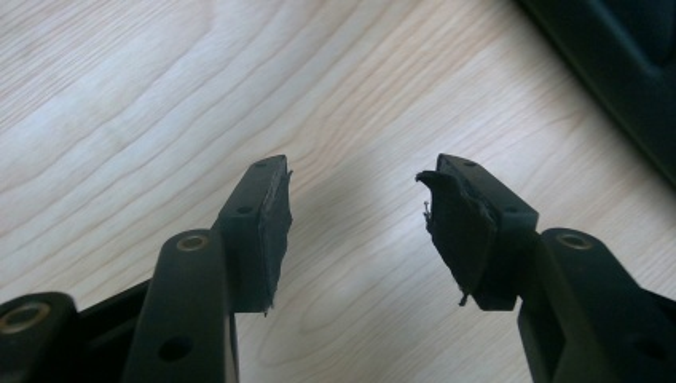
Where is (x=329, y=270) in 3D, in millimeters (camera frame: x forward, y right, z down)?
(143, -4, 32)

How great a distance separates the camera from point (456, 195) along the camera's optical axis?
3.64 inches

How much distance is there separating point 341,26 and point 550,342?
5.03 inches

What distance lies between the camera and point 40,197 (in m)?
0.13

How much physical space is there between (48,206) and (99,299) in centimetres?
4.1

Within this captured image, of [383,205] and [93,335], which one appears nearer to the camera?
[93,335]

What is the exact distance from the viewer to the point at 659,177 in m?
0.15

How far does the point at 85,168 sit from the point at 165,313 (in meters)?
0.11

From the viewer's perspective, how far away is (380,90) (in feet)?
0.47

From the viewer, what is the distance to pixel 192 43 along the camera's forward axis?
5.33 inches

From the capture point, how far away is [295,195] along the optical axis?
0.461 feet

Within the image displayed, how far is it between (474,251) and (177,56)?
0.420 ft

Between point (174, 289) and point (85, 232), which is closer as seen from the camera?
point (174, 289)

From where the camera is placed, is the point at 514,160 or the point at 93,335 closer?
the point at 93,335

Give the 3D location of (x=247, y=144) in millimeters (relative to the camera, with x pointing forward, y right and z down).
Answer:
(138, -36, -19)

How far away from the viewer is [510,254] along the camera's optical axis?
77 mm

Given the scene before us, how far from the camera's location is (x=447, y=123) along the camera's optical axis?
5.72 inches
